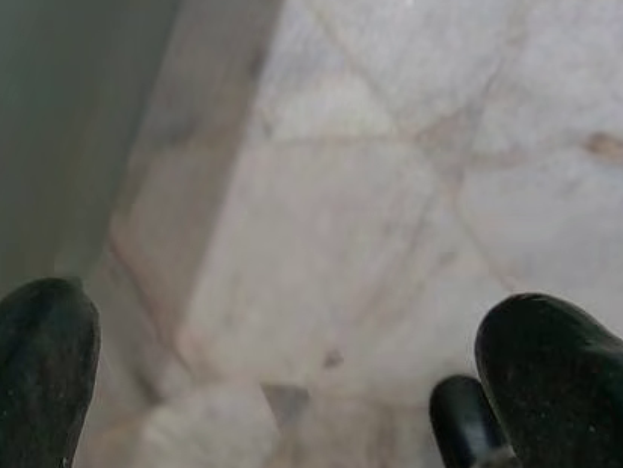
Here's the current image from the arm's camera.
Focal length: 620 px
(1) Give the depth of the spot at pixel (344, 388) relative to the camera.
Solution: Roughly 67.6 cm
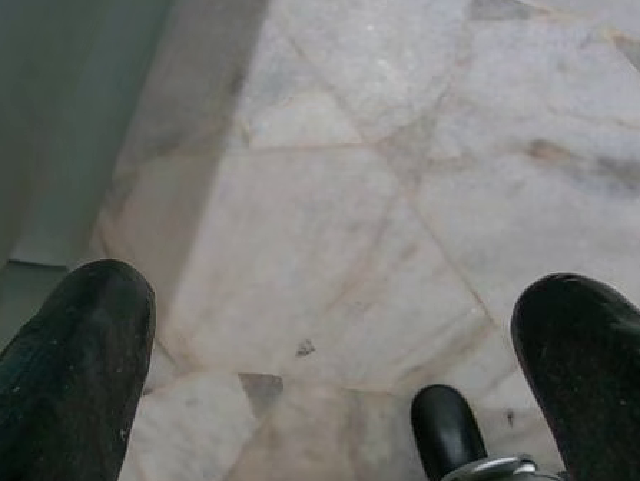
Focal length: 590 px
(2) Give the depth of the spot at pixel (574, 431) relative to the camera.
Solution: Roughly 8.5 cm
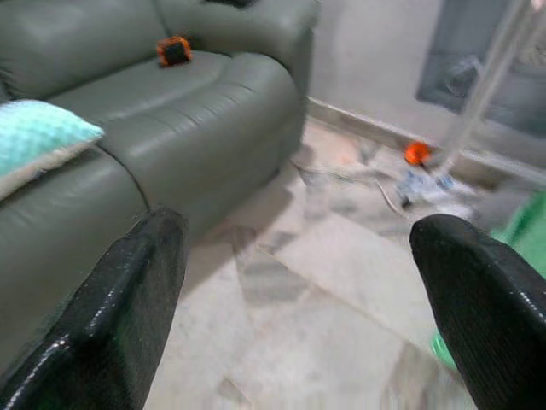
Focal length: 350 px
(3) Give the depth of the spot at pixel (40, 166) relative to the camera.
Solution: Roughly 61.2 cm
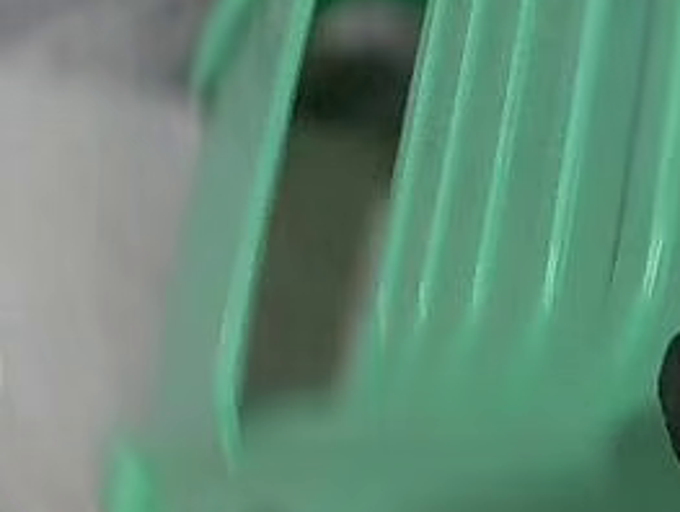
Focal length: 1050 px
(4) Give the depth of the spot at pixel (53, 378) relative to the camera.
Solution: Roughly 62.8 cm
